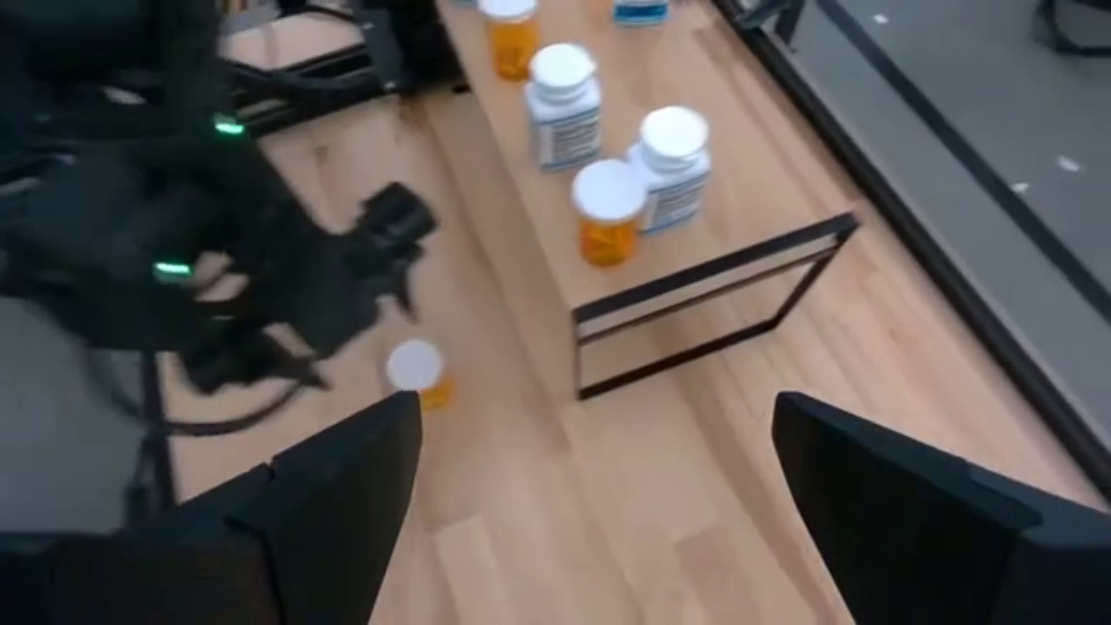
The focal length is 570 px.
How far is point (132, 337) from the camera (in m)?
0.251
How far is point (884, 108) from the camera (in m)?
1.697
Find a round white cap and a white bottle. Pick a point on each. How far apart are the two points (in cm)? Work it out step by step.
Round white cap: at (414, 365), depth: about 48.2 cm
White bottle: at (561, 89), depth: about 36.3 cm
Offset in the image plane: about 22.5 cm
Depth offset = 48.2 - 36.3 = 11.9 cm
Straight-line distance = sqrt(offset in the image plane^2 + depth offset^2) = sqrt(22.5^2 + 11.9^2) = 25.5 cm
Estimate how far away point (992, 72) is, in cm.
172.9
